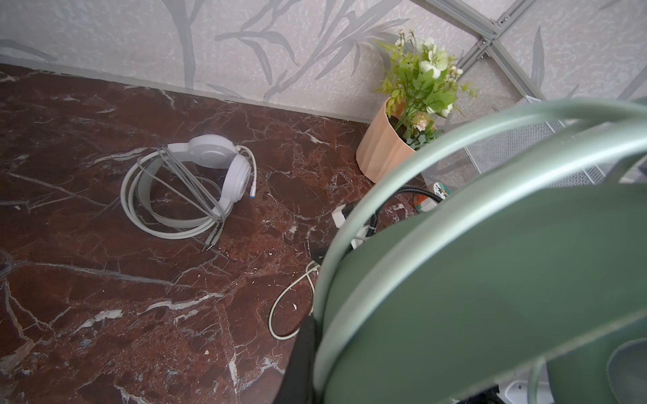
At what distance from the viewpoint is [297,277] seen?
49.5 cm

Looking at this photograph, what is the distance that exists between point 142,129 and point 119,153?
0.229 feet

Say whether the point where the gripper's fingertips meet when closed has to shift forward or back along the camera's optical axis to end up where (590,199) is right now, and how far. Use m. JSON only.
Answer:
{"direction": "back", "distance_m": 0.040}

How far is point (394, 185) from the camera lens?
0.074 m

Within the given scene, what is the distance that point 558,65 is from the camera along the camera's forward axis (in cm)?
58.6

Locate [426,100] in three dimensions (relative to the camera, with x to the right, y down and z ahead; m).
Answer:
(0.264, -0.239, 0.574)

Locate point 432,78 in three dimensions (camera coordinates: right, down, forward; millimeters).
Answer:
(258, -267, 529)

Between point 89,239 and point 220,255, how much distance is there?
0.666 feet

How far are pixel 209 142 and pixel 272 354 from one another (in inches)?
15.34

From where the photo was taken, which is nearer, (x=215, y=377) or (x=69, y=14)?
(x=215, y=377)

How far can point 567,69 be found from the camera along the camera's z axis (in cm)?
57.2

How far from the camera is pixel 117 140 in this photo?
1.510 ft

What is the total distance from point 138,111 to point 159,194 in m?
0.204

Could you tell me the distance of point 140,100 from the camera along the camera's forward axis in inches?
20.37

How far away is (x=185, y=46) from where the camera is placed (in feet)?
1.732

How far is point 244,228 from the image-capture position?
49.3 cm

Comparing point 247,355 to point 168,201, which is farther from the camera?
point 168,201

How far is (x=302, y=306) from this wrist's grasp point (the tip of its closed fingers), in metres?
0.412

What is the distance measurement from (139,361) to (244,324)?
15.2 cm

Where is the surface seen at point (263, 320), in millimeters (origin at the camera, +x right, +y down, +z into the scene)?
(-112, 213, 433)

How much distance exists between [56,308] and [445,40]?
3.411 ft

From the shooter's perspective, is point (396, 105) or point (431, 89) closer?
point (431, 89)

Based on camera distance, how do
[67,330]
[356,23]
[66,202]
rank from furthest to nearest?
1. [356,23]
2. [66,202]
3. [67,330]

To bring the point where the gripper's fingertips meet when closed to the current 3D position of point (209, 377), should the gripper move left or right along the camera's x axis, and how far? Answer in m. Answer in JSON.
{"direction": "left", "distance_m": 0.182}

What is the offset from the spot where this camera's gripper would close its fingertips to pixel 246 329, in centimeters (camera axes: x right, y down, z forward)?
(-13.8, 16.8, 32.1)

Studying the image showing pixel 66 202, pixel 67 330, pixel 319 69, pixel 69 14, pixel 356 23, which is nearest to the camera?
pixel 67 330

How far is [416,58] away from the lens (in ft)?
1.775
